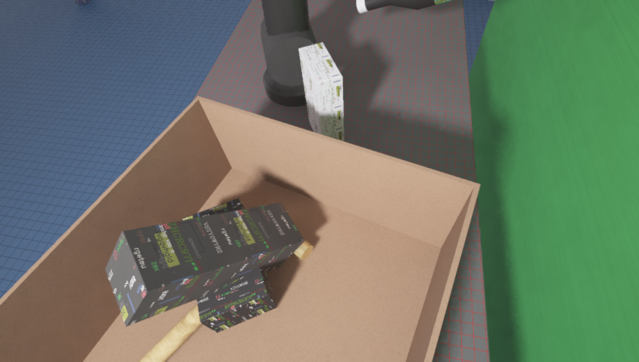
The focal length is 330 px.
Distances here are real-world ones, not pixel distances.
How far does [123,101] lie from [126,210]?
6.401 feet

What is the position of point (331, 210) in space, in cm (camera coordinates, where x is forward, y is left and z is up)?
(55.8, -1.9, -4.8)

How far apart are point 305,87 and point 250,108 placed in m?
0.174

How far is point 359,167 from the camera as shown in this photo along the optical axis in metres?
0.439

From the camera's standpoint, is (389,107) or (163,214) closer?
(163,214)

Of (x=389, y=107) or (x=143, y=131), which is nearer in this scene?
(x=389, y=107)

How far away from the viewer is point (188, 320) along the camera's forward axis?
0.449 meters

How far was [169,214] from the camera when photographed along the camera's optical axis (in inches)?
20.26

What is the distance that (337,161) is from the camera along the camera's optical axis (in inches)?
17.77

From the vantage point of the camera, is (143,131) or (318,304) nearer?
(318,304)

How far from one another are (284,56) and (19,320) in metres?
0.526

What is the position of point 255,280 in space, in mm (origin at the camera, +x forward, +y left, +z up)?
(434, 83, -128)

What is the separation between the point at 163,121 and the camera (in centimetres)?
192.8

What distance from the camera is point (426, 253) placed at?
503 mm

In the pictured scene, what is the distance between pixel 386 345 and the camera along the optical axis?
1.430 feet

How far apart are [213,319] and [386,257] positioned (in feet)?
0.838

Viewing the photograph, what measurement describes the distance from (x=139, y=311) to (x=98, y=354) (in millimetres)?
210

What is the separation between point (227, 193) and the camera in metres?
0.594

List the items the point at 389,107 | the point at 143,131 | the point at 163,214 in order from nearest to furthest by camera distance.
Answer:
the point at 163,214 → the point at 389,107 → the point at 143,131

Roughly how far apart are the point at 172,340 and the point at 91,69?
2492mm

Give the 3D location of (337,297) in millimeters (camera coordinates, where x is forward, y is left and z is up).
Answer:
(476, -25, -166)

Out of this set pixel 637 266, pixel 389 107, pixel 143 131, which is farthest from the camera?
pixel 143 131

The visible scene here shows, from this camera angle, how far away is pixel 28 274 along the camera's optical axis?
35.1cm
